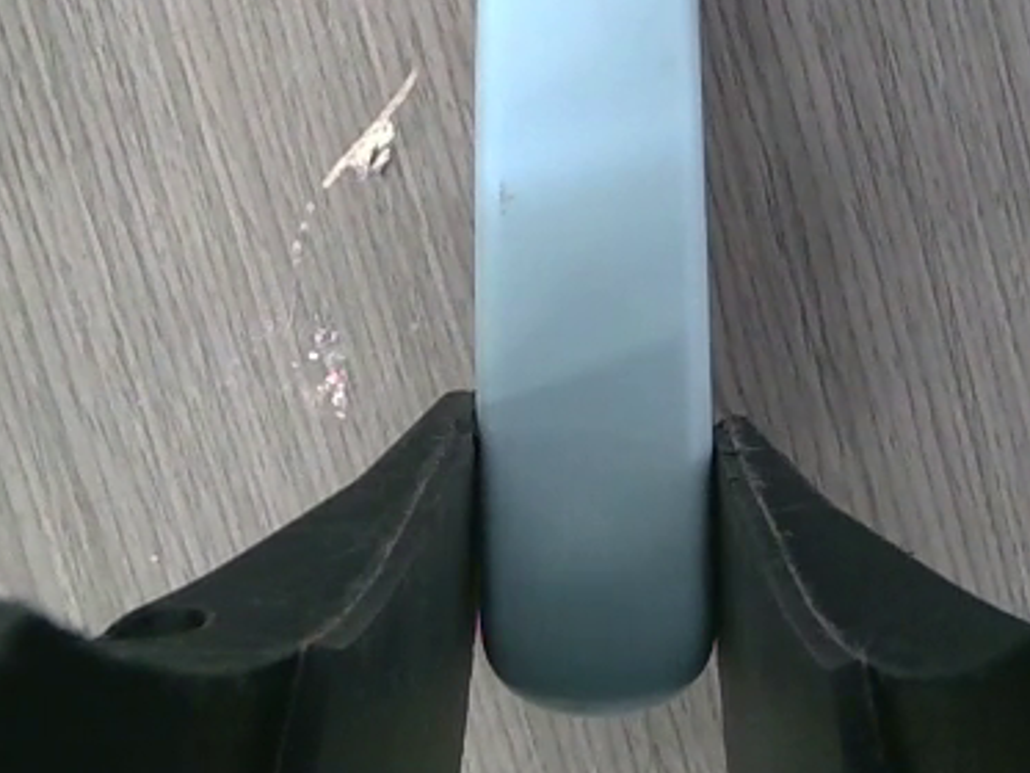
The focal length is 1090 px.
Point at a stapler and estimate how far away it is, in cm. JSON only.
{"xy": [592, 271], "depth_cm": 12.4}
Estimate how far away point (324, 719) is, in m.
0.07
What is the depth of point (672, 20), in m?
0.13
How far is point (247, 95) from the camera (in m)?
0.17
